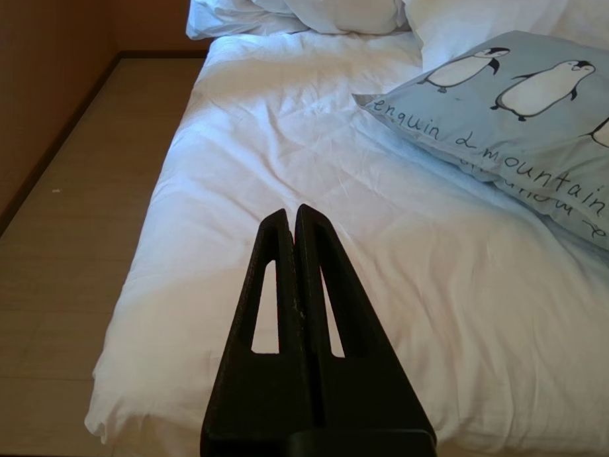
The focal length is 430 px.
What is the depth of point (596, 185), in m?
0.47
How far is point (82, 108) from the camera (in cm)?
202.4
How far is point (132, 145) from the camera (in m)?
1.82
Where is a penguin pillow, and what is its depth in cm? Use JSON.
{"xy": [545, 123], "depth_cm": 51.8}
